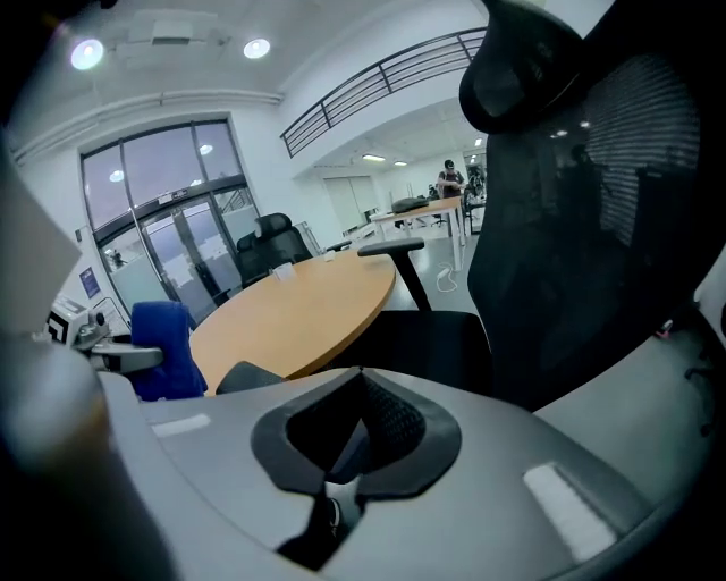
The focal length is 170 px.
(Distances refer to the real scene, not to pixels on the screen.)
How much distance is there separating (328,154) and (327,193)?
1.889 metres

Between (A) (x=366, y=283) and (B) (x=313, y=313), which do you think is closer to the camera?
(B) (x=313, y=313)

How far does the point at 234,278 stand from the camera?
3.382m

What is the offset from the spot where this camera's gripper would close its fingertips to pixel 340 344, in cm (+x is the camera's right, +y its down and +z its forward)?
(-3.8, 6.7, 22.2)

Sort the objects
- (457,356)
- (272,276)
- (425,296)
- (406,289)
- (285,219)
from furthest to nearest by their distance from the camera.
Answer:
1. (406,289)
2. (285,219)
3. (272,276)
4. (425,296)
5. (457,356)

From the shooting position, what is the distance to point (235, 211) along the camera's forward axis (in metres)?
3.346

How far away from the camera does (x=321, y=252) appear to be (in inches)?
194.80

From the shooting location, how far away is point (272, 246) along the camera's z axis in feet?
4.027

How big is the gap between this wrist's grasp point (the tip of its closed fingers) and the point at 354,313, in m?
0.297

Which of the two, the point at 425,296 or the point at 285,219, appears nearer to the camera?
the point at 425,296

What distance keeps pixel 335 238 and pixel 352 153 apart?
8.729 feet

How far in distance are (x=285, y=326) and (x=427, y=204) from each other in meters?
2.103

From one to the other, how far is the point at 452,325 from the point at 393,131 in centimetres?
423.1

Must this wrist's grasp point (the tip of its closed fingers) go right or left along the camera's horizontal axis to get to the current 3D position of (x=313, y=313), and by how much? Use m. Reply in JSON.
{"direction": "left", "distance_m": 0.132}

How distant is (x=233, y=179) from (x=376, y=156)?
391.8 centimetres

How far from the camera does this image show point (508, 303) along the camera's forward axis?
0.241 metres

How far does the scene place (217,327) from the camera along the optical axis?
0.598 metres

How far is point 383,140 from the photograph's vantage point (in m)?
3.451

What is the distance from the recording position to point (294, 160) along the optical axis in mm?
3848

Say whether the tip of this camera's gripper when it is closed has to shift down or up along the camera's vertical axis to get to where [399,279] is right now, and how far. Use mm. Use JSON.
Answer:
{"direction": "up", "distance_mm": 107}

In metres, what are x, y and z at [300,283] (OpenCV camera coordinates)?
(-0.291, -0.004, 0.759)

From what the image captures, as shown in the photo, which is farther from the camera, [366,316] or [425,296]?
[425,296]

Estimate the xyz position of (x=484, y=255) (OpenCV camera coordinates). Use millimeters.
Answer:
(291, -67, 358)

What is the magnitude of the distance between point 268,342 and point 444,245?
2.915 meters

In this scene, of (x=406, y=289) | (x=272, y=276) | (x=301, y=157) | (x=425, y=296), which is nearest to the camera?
(x=425, y=296)

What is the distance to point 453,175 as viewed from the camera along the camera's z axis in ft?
8.579

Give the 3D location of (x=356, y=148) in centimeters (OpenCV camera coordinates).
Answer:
(-16.2, -332.2, 354.4)
